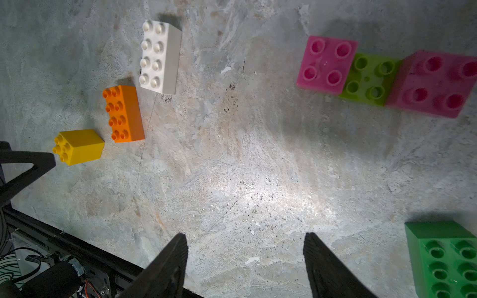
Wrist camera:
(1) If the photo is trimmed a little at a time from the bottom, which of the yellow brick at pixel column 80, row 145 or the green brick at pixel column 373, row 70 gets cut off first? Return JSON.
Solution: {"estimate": "the yellow brick"}
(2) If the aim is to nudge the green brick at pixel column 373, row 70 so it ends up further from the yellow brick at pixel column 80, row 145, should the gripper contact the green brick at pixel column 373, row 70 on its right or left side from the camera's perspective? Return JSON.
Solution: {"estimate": "left"}
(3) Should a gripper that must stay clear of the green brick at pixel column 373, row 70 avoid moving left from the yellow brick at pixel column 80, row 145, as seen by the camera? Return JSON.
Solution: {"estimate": "no"}
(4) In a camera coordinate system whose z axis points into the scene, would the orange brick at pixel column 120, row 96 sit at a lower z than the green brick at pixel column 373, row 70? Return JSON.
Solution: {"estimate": "no"}
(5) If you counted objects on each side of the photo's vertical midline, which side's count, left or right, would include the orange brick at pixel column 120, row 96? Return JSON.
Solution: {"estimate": "left"}
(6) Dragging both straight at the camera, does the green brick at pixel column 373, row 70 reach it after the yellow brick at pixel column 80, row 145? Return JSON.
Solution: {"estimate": "no"}
